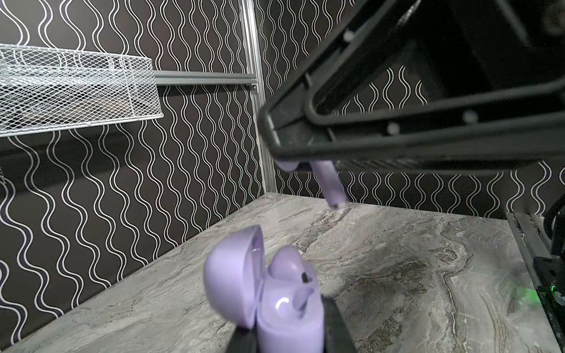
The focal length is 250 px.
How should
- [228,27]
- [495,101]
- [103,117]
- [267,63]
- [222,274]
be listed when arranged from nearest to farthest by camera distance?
[495,101] < [222,274] < [103,117] < [228,27] < [267,63]

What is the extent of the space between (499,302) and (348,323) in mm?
228

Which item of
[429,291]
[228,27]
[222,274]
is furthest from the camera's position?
[228,27]

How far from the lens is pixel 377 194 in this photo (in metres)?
0.76

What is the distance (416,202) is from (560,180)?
297mm

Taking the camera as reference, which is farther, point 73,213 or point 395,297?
point 73,213

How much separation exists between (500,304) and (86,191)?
2.503ft

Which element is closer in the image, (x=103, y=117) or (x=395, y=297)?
(x=395, y=297)

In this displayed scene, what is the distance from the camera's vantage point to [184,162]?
2.331 ft

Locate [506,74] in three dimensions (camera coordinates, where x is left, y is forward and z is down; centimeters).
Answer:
(-5.5, 5.8, -2.4)

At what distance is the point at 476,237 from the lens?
511mm

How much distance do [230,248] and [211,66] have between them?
78.6 cm

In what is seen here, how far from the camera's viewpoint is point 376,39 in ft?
0.22

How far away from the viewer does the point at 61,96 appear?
383mm

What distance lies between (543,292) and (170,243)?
763 millimetres

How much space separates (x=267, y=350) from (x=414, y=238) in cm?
56.4

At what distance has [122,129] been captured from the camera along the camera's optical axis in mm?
580

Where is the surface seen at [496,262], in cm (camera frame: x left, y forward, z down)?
(-39.1, 43.6, 14.6)

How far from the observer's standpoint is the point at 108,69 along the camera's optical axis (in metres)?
0.43

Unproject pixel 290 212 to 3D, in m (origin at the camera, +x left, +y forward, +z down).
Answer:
(-0.025, 0.756, 0.099)

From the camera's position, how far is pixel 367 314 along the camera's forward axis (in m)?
0.38

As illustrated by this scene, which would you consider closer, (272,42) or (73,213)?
(73,213)

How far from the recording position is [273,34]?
2.707ft
